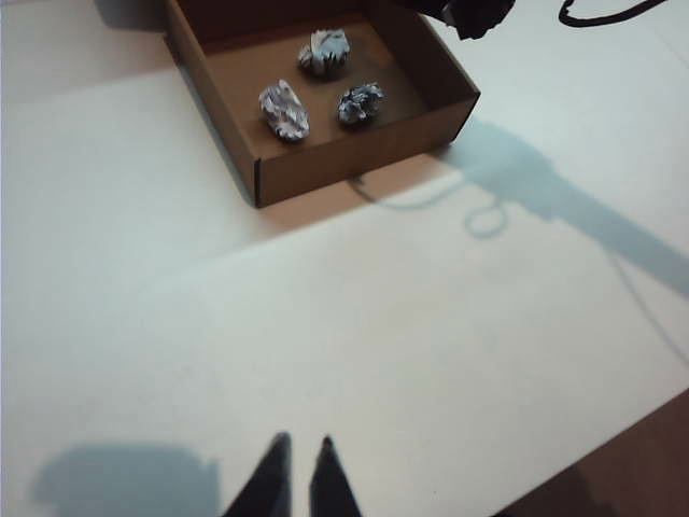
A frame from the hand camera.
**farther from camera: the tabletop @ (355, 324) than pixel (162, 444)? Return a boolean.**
true

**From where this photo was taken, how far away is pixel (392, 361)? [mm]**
368 mm.

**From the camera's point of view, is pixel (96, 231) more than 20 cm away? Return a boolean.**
true

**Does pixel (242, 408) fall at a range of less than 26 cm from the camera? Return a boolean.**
false

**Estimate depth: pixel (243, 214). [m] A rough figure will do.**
Its depth is about 0.40 m.

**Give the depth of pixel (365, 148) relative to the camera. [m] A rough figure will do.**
0.40 m, roughly.

